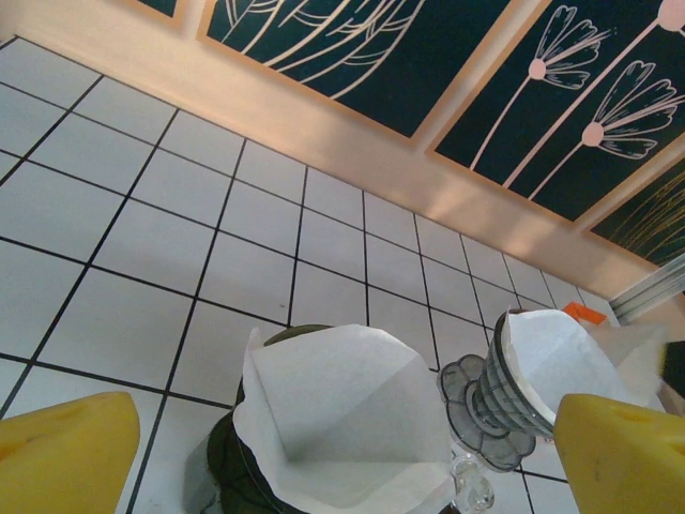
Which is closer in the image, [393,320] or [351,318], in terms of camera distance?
[351,318]

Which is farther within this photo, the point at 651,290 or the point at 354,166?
the point at 651,290

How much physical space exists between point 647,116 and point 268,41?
54.1 centimetres

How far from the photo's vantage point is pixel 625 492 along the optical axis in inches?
2.87

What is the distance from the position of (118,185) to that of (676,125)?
759 mm

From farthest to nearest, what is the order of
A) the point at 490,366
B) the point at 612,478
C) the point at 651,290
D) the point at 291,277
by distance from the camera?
the point at 651,290 → the point at 291,277 → the point at 490,366 → the point at 612,478

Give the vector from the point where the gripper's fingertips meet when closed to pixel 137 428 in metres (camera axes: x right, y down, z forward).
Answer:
(-0.048, 0.005, 0.002)

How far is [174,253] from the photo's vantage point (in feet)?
1.436

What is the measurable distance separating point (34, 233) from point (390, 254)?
1.385 ft

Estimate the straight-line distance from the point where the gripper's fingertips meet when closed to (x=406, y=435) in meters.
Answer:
0.146

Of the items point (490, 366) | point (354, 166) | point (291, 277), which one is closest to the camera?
point (490, 366)

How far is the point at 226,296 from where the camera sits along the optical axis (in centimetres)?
43.6

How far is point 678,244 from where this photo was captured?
788mm

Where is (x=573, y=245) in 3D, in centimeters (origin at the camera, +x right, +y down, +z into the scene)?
(43.5, -2.6, 78.6)

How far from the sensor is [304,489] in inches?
7.52

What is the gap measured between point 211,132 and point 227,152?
4.1 cm

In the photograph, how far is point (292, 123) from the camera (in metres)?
0.609

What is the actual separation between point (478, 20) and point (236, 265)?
414mm

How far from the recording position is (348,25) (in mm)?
517

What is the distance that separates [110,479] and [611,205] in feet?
2.706

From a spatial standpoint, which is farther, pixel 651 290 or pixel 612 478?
pixel 651 290

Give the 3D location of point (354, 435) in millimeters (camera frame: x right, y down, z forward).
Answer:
(8, 99, 238)

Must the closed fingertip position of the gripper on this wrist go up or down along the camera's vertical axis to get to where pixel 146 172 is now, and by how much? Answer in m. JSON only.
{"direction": "up", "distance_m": 0.134}

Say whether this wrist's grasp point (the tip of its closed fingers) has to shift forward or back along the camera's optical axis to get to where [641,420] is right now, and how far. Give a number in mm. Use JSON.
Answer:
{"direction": "back", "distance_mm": 17}

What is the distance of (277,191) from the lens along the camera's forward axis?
58.1 cm

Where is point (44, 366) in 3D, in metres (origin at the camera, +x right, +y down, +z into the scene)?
(-0.224, 0.081, 0.317)

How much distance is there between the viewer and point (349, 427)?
0.239 m
